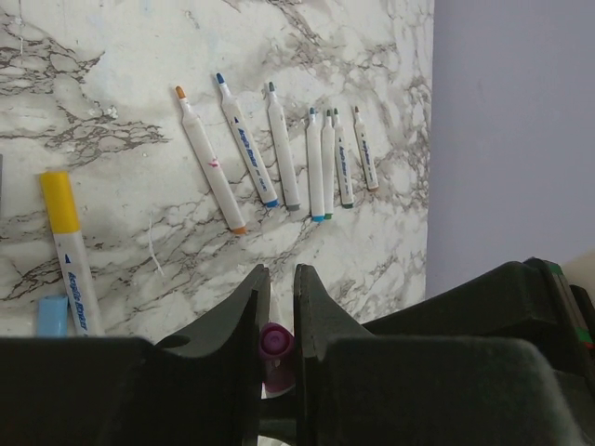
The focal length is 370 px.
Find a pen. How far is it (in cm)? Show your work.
Location: (192, 125)
Edge pixels: (175, 87), (241, 234)
Apparent span = sqrt((241 - 175)^2 + (234 - 87)^2) = 161 px
Actual span: about 11.2 cm
Depth = focal length * actual span / apparent span = 370 * 11.2 / 161 = 25.7 cm
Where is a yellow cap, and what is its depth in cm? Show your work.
Location: (57, 190)
Edge pixels: (52, 172), (67, 232)
Apparent span = sqrt((67 - 52)^2 + (232 - 172)^2) = 62 px
Actual span: about 3.0 cm
Depth = focal length * actual span / apparent span = 370 * 3.0 / 62 = 17.9 cm
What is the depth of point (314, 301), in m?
0.10
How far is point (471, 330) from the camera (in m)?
0.13
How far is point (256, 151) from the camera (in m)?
0.28
